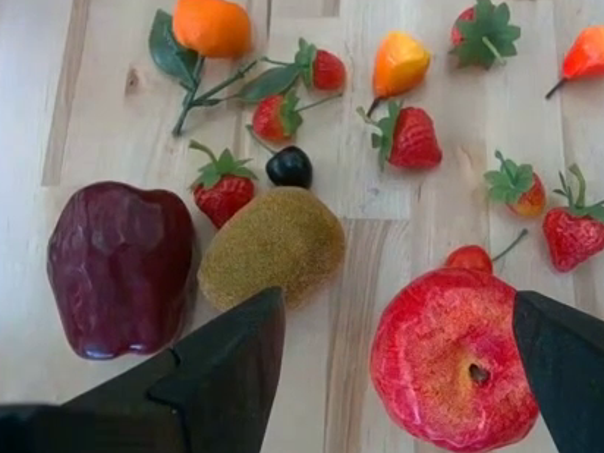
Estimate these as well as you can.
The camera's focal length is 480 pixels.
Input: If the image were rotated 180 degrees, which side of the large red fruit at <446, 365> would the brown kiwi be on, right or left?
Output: Right
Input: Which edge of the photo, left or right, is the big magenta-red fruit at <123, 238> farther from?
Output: Right
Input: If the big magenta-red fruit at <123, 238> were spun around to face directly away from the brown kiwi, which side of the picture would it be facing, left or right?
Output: Left
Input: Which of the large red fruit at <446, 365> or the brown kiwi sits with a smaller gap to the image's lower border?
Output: The large red fruit
